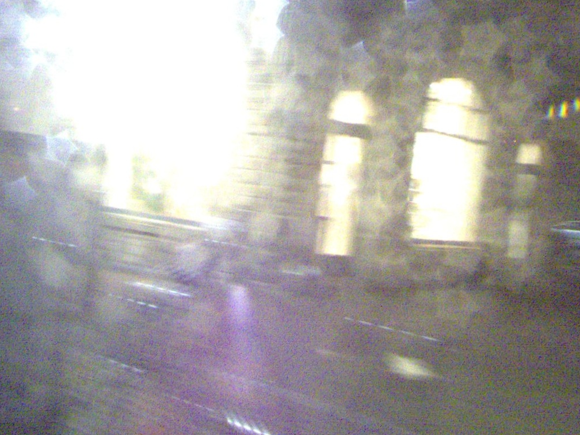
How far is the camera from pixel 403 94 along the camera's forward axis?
8737 mm

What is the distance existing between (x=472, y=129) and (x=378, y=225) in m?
3.85

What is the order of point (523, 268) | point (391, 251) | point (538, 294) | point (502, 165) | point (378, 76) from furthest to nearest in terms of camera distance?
point (523, 268)
point (502, 165)
point (538, 294)
point (391, 251)
point (378, 76)

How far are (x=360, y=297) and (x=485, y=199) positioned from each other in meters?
4.39

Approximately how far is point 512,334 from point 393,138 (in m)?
3.10

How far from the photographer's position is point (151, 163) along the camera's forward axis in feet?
27.9

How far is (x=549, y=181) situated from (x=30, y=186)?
1179cm

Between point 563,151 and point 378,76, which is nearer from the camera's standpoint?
point 378,76

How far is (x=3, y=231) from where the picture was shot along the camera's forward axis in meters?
2.89

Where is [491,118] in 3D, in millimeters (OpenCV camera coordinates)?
(3593, -1757, 11023)

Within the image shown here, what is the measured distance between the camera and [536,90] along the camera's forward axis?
11.6m

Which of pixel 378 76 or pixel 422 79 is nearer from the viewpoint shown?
pixel 378 76

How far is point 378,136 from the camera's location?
8635 mm

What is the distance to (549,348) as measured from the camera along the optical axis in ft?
22.0

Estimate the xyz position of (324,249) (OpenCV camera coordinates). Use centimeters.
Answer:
(44, 40, 781)

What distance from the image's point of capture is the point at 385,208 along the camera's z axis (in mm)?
8807

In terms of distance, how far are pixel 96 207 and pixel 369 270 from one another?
5968 mm

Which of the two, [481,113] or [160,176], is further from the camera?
[481,113]

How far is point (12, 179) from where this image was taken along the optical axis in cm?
289

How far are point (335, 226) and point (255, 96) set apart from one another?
79.3 inches

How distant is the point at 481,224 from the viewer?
1121cm

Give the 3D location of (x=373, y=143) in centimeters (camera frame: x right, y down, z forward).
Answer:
(121, -106, 870)

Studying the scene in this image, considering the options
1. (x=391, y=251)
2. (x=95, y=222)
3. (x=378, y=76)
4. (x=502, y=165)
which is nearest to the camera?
(x=95, y=222)
